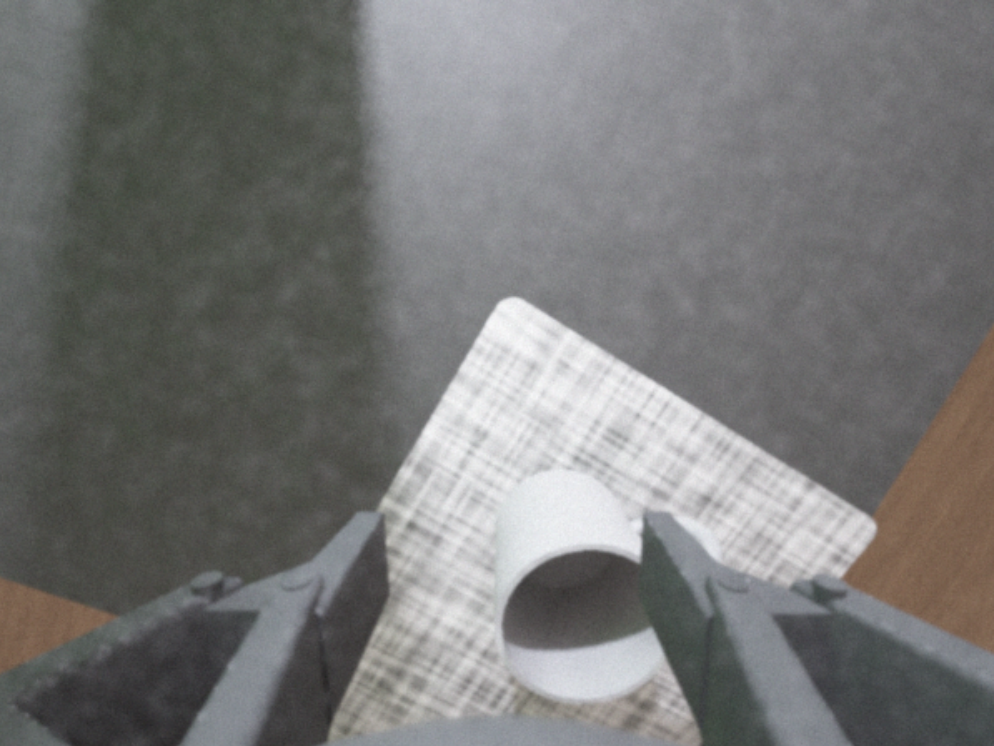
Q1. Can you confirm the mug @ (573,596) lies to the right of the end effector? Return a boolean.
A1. True

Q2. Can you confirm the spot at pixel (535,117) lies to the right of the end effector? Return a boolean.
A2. True

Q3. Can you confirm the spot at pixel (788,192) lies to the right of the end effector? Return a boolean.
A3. True

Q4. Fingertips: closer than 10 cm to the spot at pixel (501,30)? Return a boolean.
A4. False

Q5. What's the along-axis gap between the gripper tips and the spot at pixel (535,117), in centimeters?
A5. Approx. 16.6 cm.

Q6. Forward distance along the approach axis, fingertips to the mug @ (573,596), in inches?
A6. Approx. 6.0 in.

